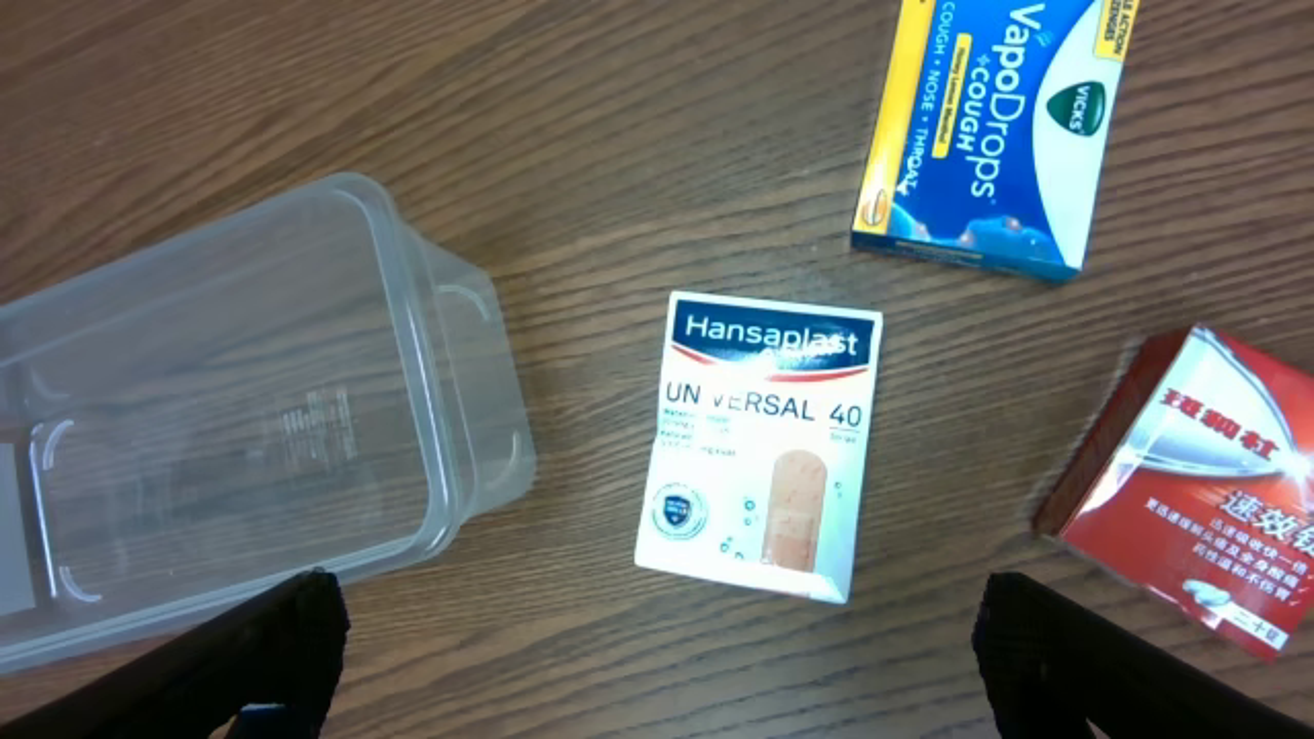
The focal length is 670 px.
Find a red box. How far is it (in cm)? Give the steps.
Location: (1179, 503)
Edge pixels: (1154, 592), (1282, 365)
Size in pixels = √((1282 − 1154)² + (592 − 365)²) = 261 px
True size ≈ 8.4 cm
Depth = focal length × true size / size in pixels = 670 × 8.4 / 261 = 21.6 cm
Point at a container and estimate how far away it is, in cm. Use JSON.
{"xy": [261, 407], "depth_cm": 34.2}
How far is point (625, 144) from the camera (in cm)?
30.6
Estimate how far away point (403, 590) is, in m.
0.32
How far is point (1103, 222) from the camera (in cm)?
25.7
